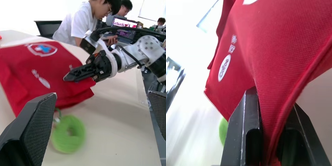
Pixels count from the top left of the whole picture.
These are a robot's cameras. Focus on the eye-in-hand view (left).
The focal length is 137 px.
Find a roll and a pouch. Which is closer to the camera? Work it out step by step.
Roll: pixel (68, 133), depth ≈ 24.2 cm
Pouch: pixel (37, 74), depth ≈ 28.4 cm
Compare the depths: 24.2 < 28.4
Closer to the camera: roll
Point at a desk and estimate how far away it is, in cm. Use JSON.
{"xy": [119, 100], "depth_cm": 36.8}
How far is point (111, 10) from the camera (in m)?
1.039
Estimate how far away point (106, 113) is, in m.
0.314
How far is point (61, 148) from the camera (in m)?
0.217
